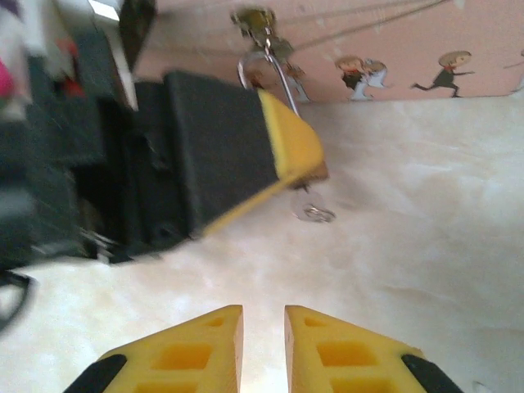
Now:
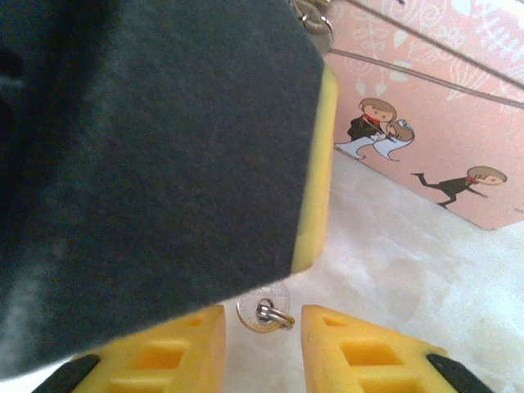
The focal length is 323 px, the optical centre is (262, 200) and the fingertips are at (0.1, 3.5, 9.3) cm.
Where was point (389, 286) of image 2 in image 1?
[426, 199]
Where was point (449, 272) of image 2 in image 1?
[482, 170]
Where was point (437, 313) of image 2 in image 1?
[479, 208]
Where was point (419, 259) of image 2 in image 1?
[449, 169]
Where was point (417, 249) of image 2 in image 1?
[445, 162]
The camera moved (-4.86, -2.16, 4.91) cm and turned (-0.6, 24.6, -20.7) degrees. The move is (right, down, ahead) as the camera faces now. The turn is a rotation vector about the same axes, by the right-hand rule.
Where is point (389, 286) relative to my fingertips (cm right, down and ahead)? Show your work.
Match in image 1: (426, 199)
Lens distortion: small
With the camera's turn undone = (426, 199) rotated by (0.6, -24.6, 20.7) degrees = (269, 224)
Parallax in x = 269 − 389 = -120 px
Pixels from centre = 269 − 262 = 7 px
Depth = (focal length × move right − pixels from centre × move ahead) ÷ parallax = (323 × (-4.86) − 7 × 4.91) ÷ (-120) = (-1569.78 − 34.37) ÷ (-120) = -1604.15 ÷ (-120) = 13.4 cm
Right of the camera = (x − centre x) × depth ÷ focal length = (389 − 262) × 13.4 ÷ 323 = 5.3 cm
Down from the camera = (y − centre y) × depth ÷ focal length = (286 − 200) × 13.4 ÷ 323 = 3.6 cm
From the fingertips = (right, down, depth) − fingertips = (5.3, 3.6, 13.4) − (0.1, 3.5, 9.3) = (5.2, 0.1, 4.1) cm
Between the fingers? no
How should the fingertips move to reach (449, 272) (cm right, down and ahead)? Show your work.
Match in image 1: (482, 170)
Lens distortion: small
With the camera's turn undone = (482, 170) rotated by (0.6, -24.6, 20.7) degrees = (317, 216)
Parallax in x = 317 − 449 = -132 px
Pixels from centre = 317 − 262 = 55 px
Depth = (focal length × move right − pixels from centre × move ahead) ÷ parallax = (323 × (-4.86) − 55 × 4.91) ÷ (-132) = (-1569.78 − 270.05) ÷ (-132) = -1839.83 ÷ (-132) = 13.9 cm
Right of the camera = (x − centre x) × depth ÷ focal length = (449 − 262) × 13.9 ÷ 323 = 8.0 cm
Down from the camera = (y − centre y) × depth ÷ focal length = (272 − 200) × 13.9 ÷ 323 = 3.1 cm
From the fingertips = (right, down, depth) − fingertips = (8.0, 3.1, 13.9) − (0.1, 3.5, 9.3) = (7.9, -0.4, 4.6) cm
Between the fingers? no
